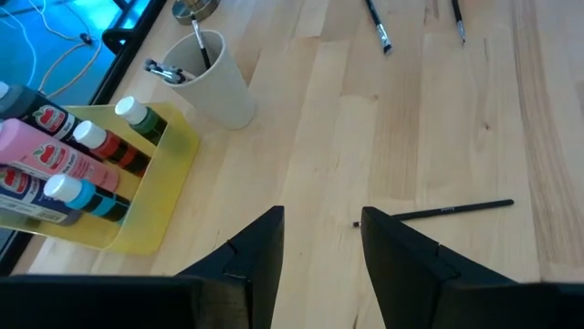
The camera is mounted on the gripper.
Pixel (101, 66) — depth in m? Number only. 2.337
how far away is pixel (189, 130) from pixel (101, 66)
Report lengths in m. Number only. 2.517
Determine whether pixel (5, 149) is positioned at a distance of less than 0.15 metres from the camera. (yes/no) No
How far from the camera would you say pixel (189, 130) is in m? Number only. 0.389
